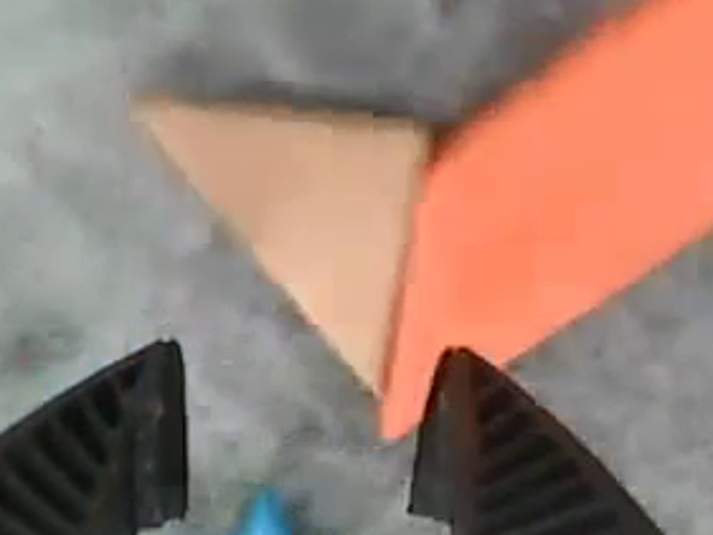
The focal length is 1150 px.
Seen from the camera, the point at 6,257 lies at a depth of 6 inches.
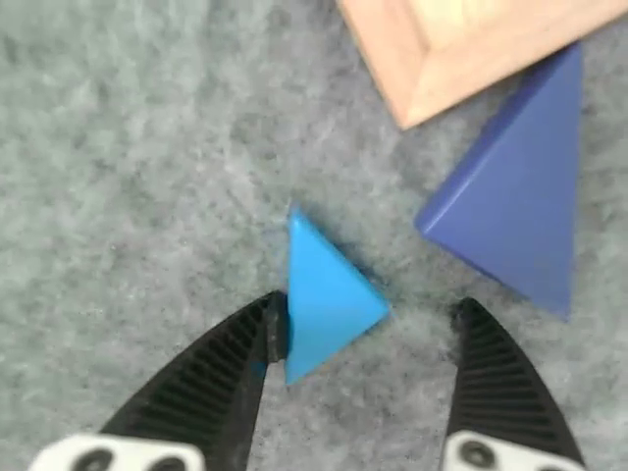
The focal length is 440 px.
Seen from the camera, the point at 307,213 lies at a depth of 4 inches.
